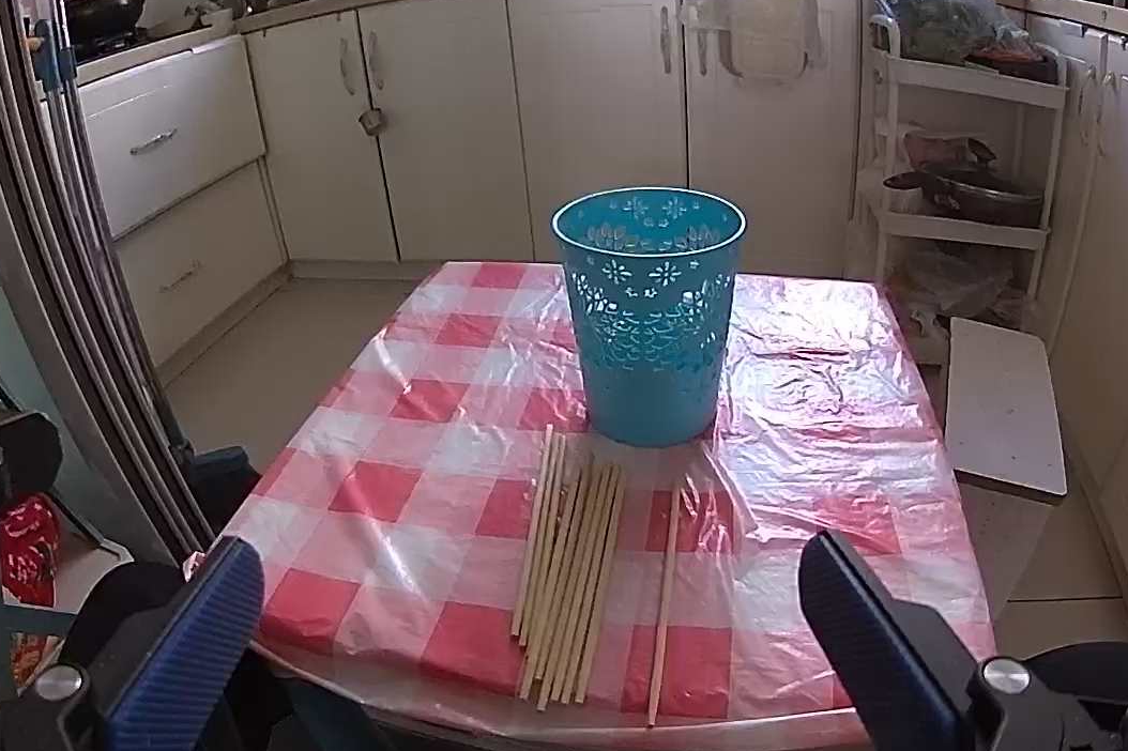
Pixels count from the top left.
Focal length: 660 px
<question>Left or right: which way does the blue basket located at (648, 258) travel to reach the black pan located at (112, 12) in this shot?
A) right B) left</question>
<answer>B</answer>
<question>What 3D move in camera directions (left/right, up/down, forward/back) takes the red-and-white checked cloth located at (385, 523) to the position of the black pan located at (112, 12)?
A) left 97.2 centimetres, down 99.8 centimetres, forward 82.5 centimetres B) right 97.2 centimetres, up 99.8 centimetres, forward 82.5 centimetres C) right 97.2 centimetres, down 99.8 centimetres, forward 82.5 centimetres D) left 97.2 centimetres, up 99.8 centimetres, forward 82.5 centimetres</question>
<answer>D</answer>
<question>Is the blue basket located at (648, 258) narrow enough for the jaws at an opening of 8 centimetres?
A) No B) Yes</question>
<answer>A</answer>
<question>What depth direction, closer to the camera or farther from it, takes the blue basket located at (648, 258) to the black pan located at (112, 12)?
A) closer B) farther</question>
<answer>B</answer>
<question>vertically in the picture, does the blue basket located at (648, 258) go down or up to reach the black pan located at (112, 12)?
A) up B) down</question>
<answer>A</answer>
